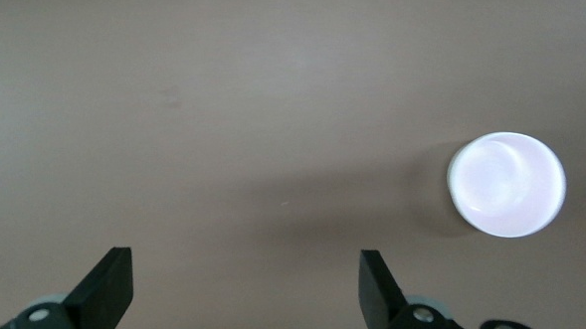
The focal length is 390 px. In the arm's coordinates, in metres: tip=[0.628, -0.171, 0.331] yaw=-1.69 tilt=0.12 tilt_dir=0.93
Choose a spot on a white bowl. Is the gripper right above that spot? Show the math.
White bowl: at (505, 177)
Where the gripper would land: (290, 151)
Gap right in the picture: about 0.264 m
Gap up in the picture: about -0.032 m
Picture right, in the arm's axes = (cos(yaw), sin(yaw)) = (cos(-1.69), sin(-1.69)) = (-0.119, -0.993)
Picture up, in the arm's axes = (-sin(yaw), cos(yaw)) = (0.993, -0.119)
Move = gap right * picture right + gap up * picture up = 0.264 * (-0.119, -0.993) + (-0.032) * (0.993, -0.119) = (-0.063, -0.258) m
New position = tip + move = (0.628, -0.171) + (-0.063, -0.258) = (0.565, -0.429) m
Distance to move = sqrt((-0.063)^2 + (-0.258)^2) = 0.266 m
Lined up (within 0.02 m)? 0.266 >= 0.02, so no
